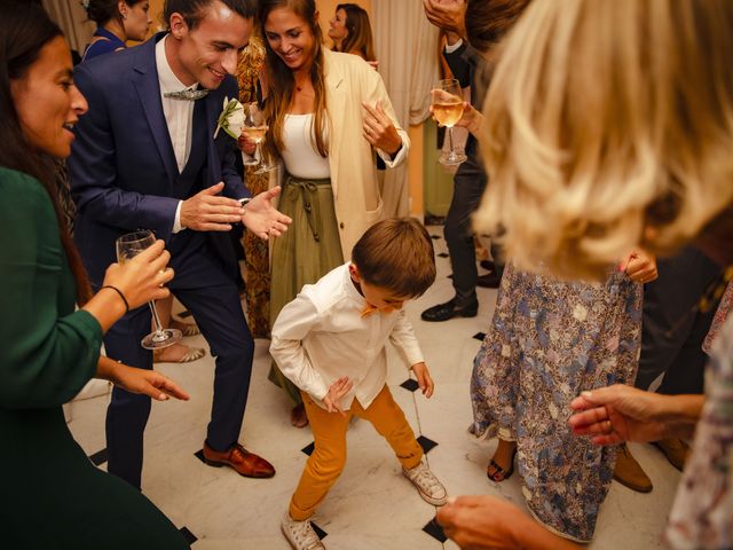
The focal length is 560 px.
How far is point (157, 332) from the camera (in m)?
1.51
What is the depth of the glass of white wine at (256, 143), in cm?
224.6
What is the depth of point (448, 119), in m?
2.11
